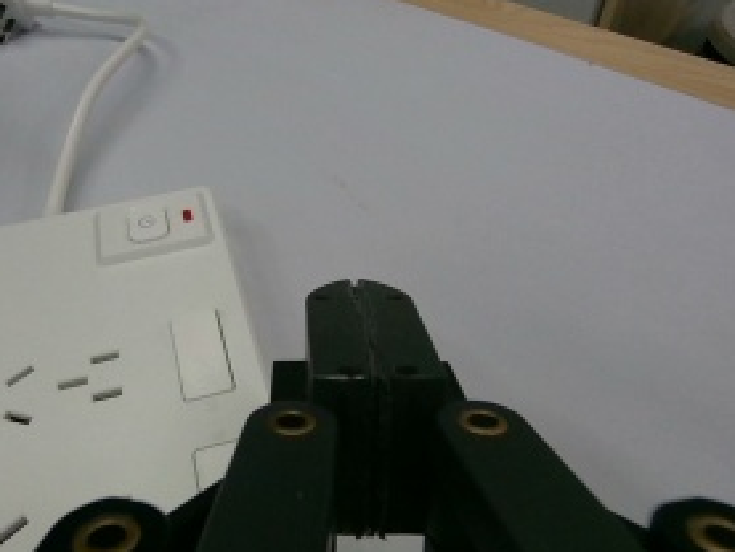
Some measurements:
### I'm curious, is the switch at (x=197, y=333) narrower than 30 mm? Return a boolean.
True

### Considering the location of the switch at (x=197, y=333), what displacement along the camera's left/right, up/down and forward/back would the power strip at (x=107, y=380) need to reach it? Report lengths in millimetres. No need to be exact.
23 mm right, 12 mm up, 9 mm forward.

